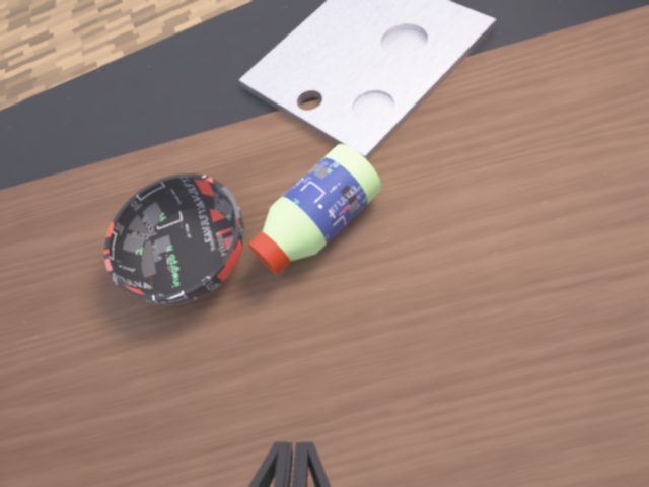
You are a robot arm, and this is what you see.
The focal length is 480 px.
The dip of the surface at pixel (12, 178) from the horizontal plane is 0°.
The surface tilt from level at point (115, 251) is 84°.
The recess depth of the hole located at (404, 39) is 7 millimetres.
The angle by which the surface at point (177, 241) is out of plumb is 90°.
